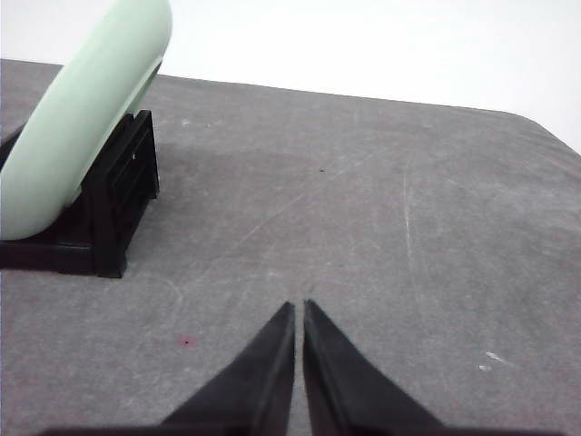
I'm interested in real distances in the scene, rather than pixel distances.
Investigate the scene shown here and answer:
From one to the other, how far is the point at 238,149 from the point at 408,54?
360 mm

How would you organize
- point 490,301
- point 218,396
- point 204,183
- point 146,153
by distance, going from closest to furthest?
point 218,396, point 490,301, point 146,153, point 204,183

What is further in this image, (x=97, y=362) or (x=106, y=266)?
(x=106, y=266)

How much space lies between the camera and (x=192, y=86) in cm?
64.5

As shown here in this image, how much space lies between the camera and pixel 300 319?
11.0 centimetres

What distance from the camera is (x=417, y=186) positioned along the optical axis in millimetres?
451

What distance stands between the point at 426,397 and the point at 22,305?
0.250 m

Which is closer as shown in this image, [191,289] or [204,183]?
[191,289]

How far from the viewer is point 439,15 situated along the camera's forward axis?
2.081 ft

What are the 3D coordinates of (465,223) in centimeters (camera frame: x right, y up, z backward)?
(16.1, -0.7, -39.7)

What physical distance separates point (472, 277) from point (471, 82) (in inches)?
18.54

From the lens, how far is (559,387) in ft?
0.823

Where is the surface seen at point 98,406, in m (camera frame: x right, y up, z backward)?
(-0.101, -0.096, -0.209)

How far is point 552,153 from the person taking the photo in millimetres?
586

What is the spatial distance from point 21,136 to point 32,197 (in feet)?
0.112

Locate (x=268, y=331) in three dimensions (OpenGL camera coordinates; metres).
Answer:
(-0.007, -0.028, -0.102)

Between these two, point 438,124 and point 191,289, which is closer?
point 191,289

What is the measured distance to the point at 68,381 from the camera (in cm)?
21.8

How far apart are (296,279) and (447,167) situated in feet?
0.950

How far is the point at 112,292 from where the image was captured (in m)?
0.274

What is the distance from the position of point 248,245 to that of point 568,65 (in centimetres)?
64.8

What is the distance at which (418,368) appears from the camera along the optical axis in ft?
0.822

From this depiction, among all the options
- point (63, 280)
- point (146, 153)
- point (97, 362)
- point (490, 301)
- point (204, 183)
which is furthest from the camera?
point (204, 183)
